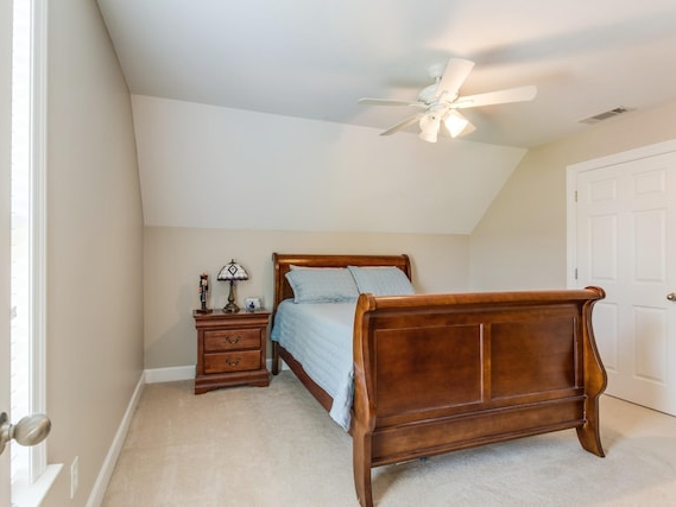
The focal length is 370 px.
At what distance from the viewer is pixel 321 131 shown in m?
3.31

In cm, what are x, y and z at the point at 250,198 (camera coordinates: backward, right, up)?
(-360, -88, 54)

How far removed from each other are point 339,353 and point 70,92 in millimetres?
1774

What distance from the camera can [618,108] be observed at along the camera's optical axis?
306 cm

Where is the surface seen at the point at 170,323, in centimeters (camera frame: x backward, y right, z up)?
(-350, -164, -68)

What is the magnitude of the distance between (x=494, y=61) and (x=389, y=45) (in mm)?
704

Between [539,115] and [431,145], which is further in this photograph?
[431,145]

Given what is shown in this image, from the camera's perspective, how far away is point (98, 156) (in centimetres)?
177

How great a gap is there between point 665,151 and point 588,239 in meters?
0.88

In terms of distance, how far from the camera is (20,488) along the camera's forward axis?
1035mm

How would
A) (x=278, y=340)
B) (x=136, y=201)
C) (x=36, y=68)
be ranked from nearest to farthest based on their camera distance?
(x=36, y=68) → (x=136, y=201) → (x=278, y=340)

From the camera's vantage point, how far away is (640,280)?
3182mm

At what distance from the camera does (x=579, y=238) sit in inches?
142

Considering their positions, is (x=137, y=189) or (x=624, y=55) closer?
(x=624, y=55)

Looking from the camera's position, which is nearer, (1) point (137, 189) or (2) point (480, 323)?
(2) point (480, 323)

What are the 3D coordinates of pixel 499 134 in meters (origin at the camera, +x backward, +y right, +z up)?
(-3.64, 1.56, 1.16)

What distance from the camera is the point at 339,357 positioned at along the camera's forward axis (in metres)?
2.12

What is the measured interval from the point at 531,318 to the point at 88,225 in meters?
2.37

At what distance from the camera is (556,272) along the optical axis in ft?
12.6

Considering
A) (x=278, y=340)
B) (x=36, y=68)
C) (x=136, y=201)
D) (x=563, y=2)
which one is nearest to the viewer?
(x=36, y=68)

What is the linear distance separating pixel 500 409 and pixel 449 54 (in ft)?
6.79

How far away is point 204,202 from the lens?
349 centimetres

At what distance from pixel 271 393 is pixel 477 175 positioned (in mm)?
3186
